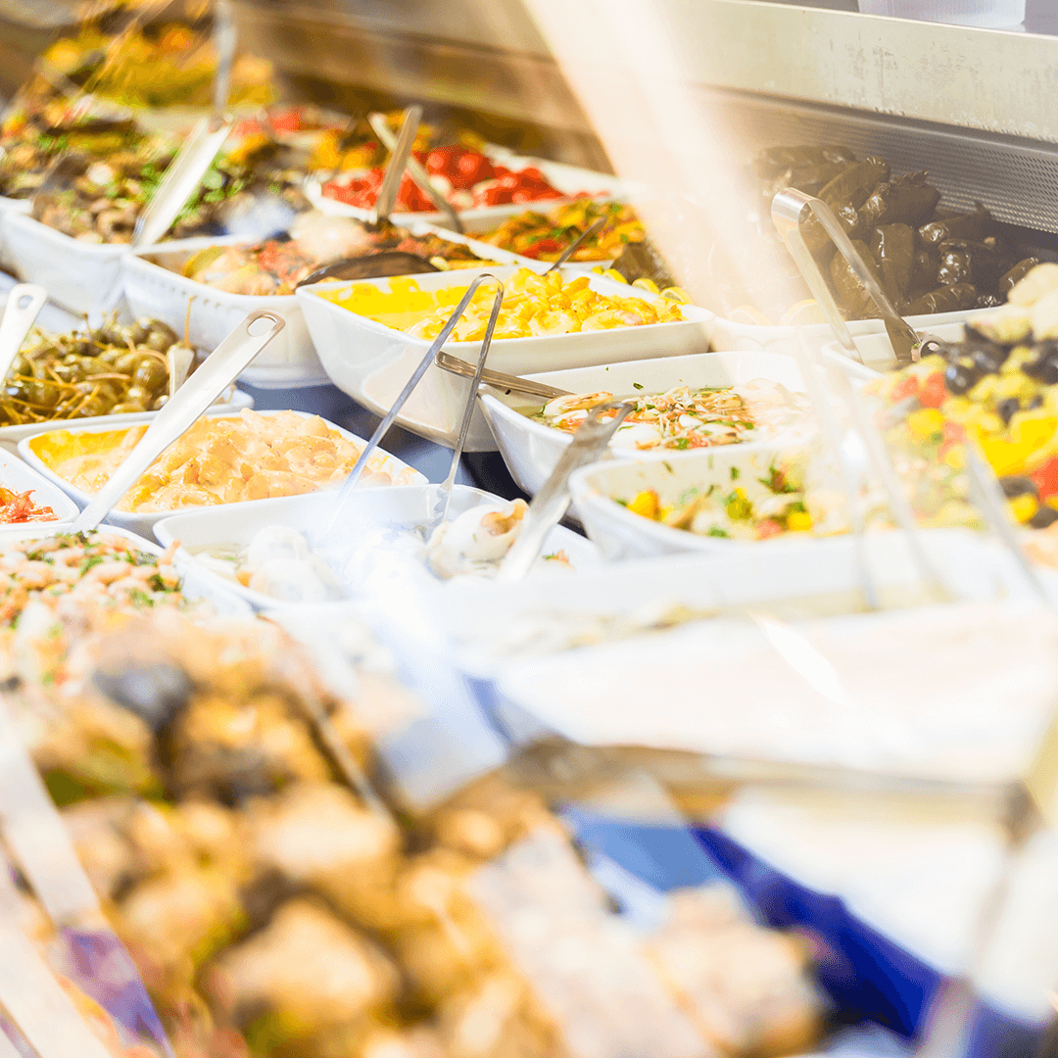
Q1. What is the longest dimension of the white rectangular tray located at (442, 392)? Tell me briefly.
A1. Somewhere around 0.28 m.

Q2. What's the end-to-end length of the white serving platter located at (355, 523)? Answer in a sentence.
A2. I make the white serving platter located at (355, 523) about 0.27 m.

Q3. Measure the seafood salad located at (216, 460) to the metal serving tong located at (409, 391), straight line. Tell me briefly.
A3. Looks like 0.15 m.

